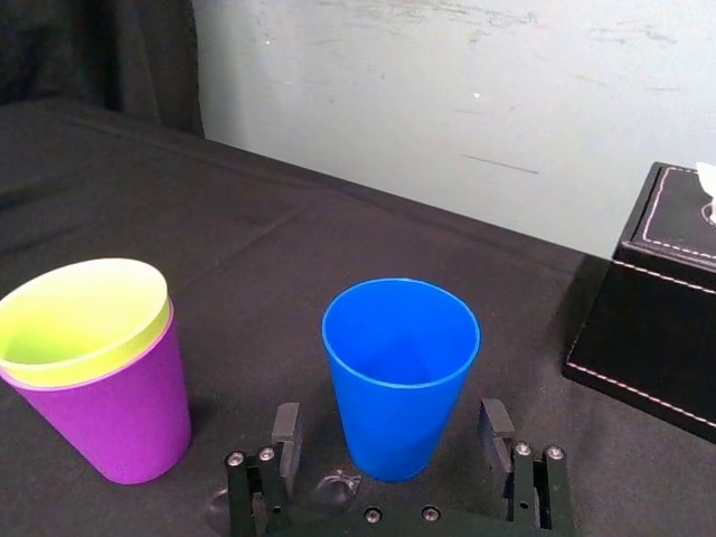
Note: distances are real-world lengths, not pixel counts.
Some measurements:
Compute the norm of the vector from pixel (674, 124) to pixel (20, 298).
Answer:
That's roughly 0.615 metres.
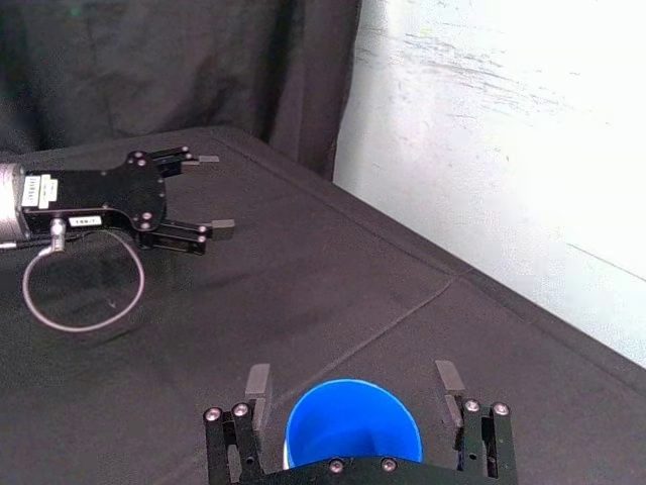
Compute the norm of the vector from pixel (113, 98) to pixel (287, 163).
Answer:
That's roughly 0.327 metres.
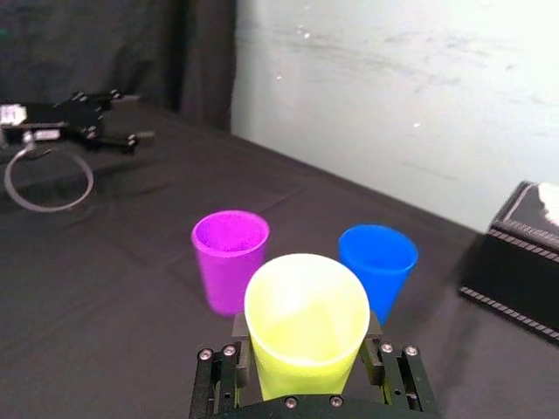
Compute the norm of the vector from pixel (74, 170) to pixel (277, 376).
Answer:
That's roughly 0.532 metres.
